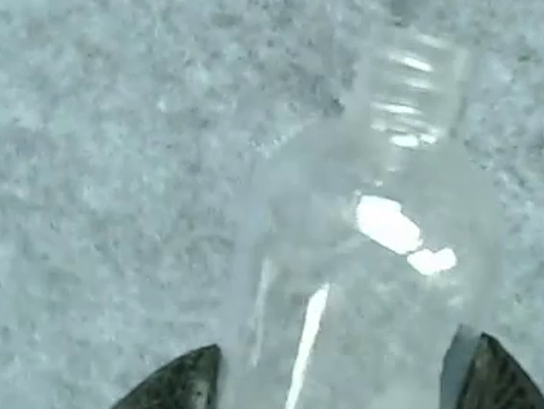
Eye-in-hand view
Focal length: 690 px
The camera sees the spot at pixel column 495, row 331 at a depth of 20.0 centimetres.
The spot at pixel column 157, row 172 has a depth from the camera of 20.2 centimetres.
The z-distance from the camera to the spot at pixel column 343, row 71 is 18.8 centimetres.
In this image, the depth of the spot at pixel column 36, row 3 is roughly 19.6 centimetres.
